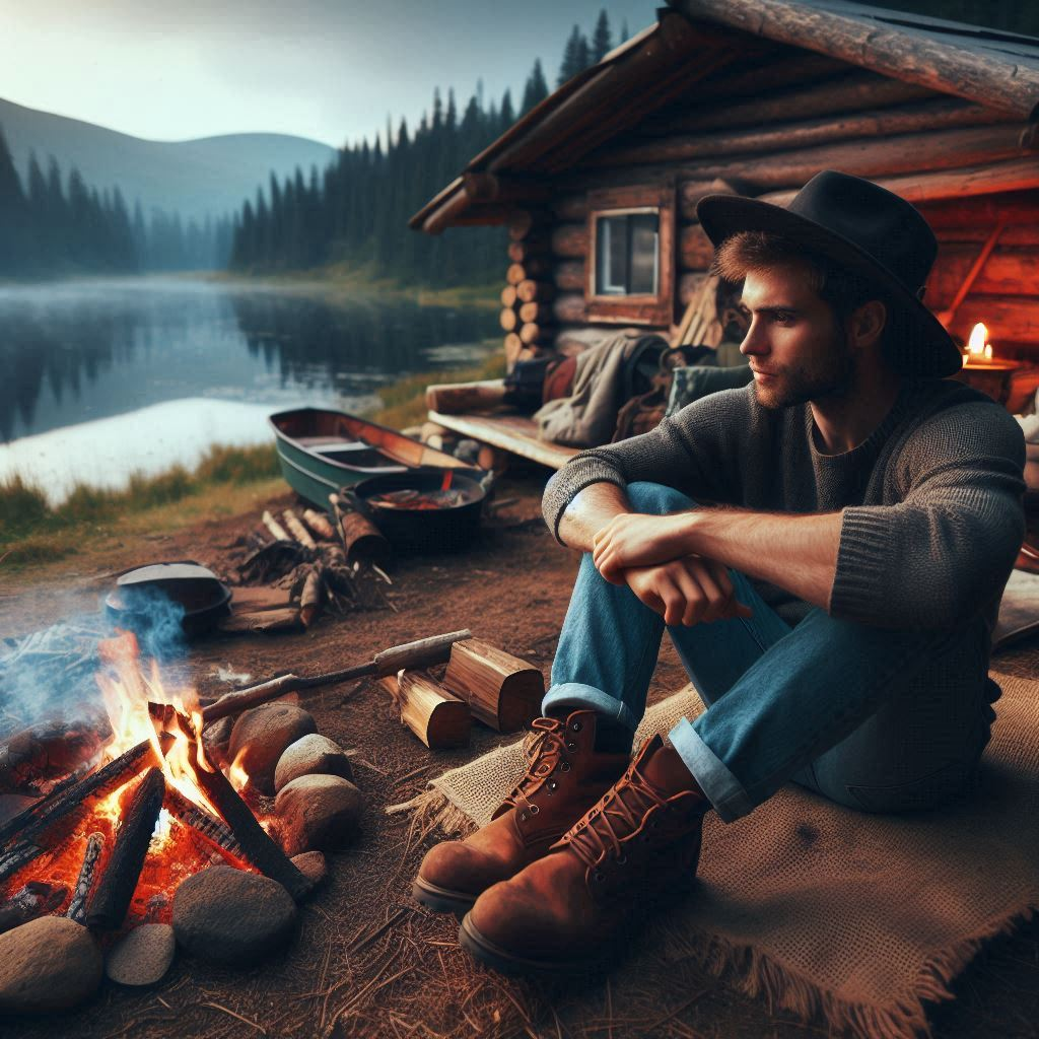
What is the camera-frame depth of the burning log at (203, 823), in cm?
237.9
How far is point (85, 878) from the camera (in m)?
2.176
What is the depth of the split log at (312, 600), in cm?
478.9
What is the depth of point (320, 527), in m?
6.768
